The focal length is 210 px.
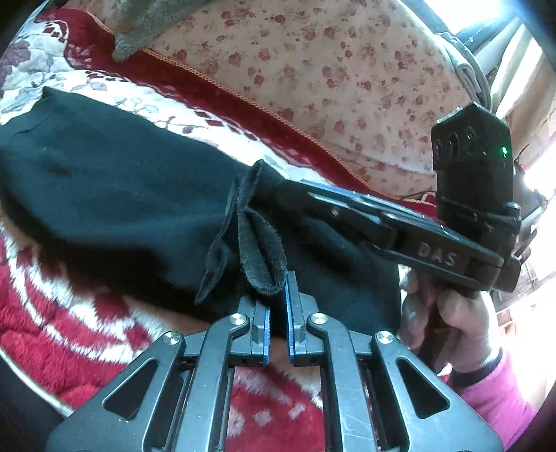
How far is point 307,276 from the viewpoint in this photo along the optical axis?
0.146 m

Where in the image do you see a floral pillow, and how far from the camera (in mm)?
[329,80], 363 mm

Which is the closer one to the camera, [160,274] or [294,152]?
[160,274]

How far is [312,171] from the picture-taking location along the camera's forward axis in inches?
13.56

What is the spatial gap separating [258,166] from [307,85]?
0.342m

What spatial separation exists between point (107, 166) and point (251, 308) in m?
0.152

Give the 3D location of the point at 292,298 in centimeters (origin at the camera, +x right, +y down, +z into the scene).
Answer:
(0.8, 3.2, 9.3)

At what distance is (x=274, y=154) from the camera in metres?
0.323

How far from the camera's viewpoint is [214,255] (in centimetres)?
12.1

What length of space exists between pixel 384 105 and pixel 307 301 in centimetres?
53.1

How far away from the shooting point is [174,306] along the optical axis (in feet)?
0.406

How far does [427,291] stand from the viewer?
0.117 meters

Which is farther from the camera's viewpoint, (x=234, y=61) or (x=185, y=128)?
(x=234, y=61)

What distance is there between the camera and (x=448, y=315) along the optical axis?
9.2cm

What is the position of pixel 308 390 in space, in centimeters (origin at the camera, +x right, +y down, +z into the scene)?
(2.8, 13.8, 14.2)

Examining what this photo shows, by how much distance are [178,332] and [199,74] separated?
43.0 cm

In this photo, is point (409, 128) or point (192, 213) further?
point (409, 128)

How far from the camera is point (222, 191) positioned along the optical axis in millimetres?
173
